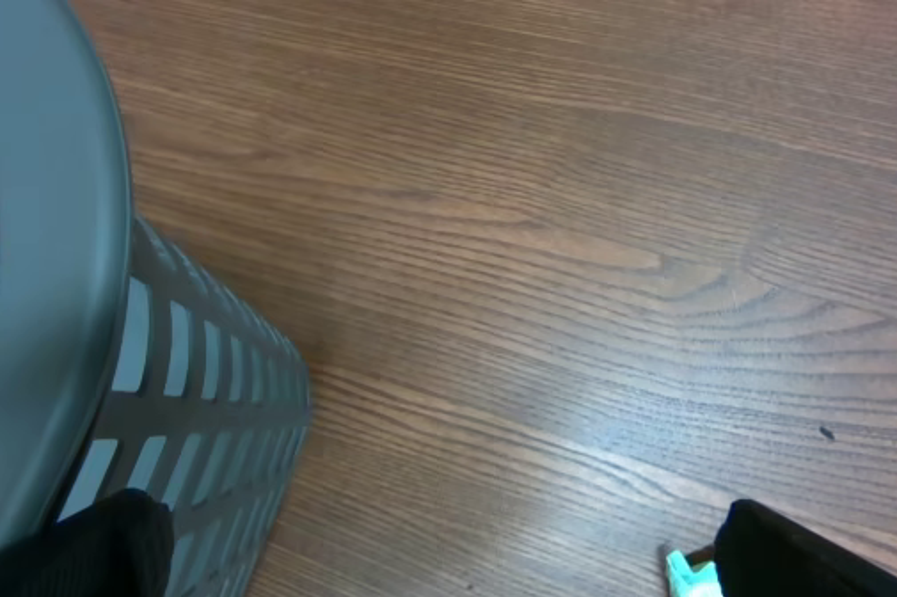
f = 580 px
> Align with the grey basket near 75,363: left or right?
left
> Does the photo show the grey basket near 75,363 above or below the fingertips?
above
